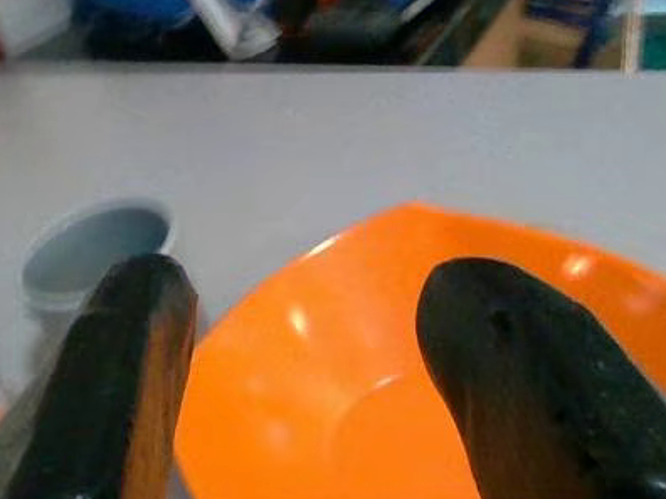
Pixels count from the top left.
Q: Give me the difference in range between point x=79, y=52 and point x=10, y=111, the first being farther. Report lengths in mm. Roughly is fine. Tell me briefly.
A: Point x=79, y=52 is 160 millimeters farther back.
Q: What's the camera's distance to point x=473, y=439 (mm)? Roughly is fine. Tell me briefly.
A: Maybe 91 millimeters.
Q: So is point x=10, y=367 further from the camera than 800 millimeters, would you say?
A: no
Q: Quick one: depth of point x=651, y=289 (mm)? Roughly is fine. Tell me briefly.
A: Point x=651, y=289 sits about 285 millimeters away.
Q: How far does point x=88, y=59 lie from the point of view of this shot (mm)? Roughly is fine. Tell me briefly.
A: It's 889 millimeters away.
